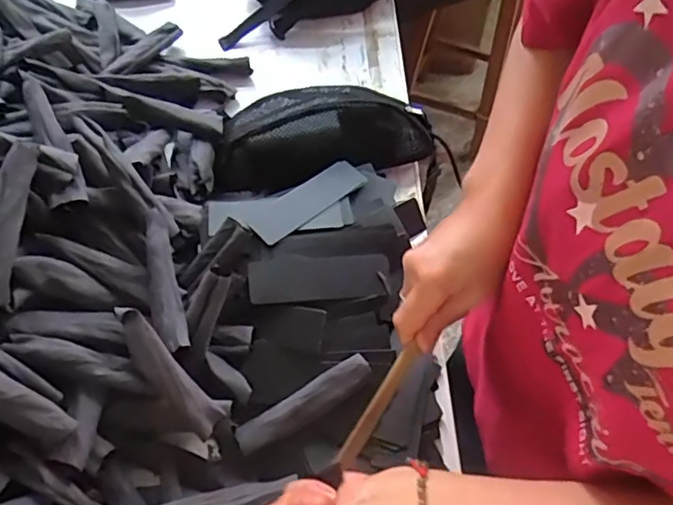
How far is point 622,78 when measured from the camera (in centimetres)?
28.3

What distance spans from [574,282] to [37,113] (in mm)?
541

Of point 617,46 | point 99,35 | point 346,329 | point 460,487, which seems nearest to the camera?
point 617,46

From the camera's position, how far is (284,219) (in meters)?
0.664

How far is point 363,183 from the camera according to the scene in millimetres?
704

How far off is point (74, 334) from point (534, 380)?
16.36 inches

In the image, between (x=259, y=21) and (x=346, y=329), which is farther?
(x=259, y=21)

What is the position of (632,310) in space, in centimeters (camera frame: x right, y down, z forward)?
(14.1, 2.8, 27.7)

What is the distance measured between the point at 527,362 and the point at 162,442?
0.386m

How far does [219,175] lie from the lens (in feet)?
2.424

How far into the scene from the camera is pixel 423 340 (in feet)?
1.449

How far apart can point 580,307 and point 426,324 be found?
0.449 feet

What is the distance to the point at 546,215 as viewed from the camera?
339 millimetres

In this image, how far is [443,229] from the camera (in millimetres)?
442

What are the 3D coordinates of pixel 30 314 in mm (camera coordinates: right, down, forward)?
(-288, 58, 547)

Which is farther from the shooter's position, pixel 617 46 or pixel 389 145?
pixel 389 145

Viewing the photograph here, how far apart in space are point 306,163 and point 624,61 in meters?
0.513

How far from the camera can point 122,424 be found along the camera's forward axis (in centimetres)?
57.4

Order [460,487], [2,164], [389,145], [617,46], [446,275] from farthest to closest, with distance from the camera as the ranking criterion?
[389,145] > [2,164] > [446,275] > [460,487] > [617,46]

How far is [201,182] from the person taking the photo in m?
0.707

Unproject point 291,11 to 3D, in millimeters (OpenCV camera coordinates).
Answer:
(-69, -367, 886)

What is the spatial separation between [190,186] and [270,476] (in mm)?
344
